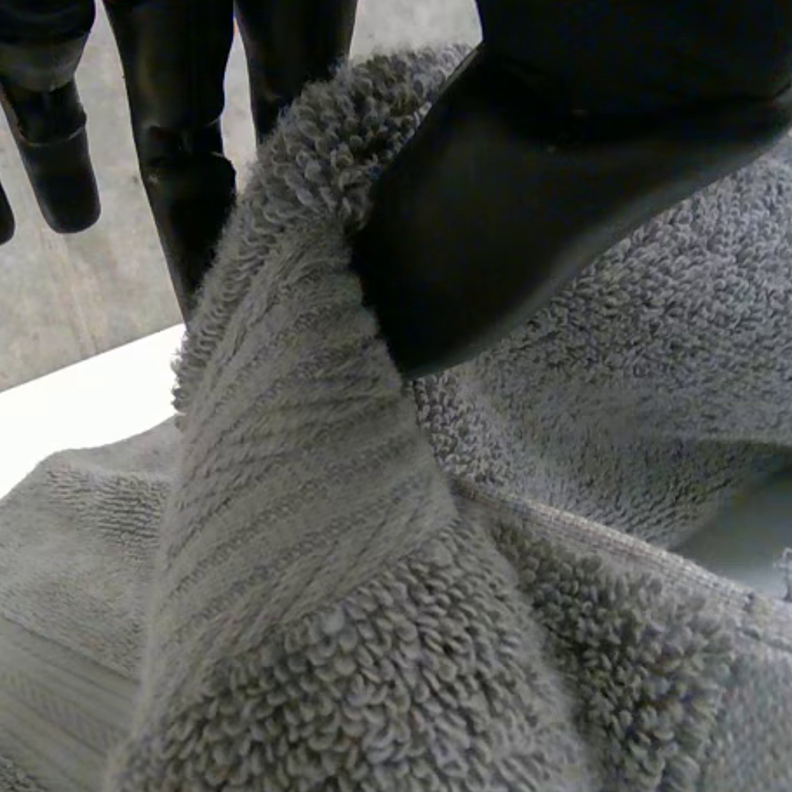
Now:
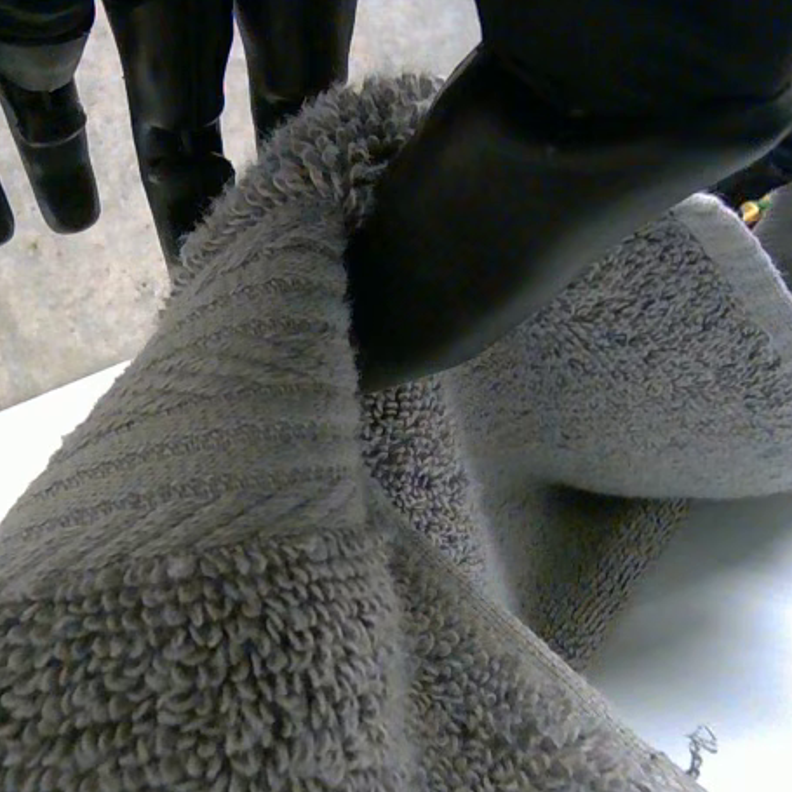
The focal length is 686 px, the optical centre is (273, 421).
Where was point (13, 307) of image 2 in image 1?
[113, 244]
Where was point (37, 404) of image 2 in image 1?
[138, 347]
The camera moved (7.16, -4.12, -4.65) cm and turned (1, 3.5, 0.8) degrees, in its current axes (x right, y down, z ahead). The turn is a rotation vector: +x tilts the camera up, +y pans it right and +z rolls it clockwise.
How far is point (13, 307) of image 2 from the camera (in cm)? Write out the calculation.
Match in image 1: (113, 244)
Lens distortion: small
Without the rotation = (113, 244) rotated by (-1, -3.5, -0.8) degrees = (67, 256)
Disparity in x = 67 - 13 = 54 px
Pixels from centre = 67 - 273 = -206 px
Depth = (focal length * move right - pixels from centre * move ahead) / disparity = (686 * 7.16 - (-206) * (-4.65)) / 54 = (4911.76 - 957.9) / 54 = 3953.86 / 54 = 73.2 cm
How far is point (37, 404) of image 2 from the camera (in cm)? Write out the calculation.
Match in image 1: (138, 347)
Lens distortion: small
Without the rotation = (138, 347) rotated by (-1, -3.5, -0.8) degrees = (93, 360)
Disparity in x = 93 - 37 = 56 px
Pixels from centre = 93 - 273 = -180 px
Depth = (focal length * move right - pixels from centre * move ahead) / disparity = (686 * 7.16 - (-180) * (-4.65)) / 56 = (4911.76 - 837) / 56 = 4074.76 / 56 = 72.8 cm
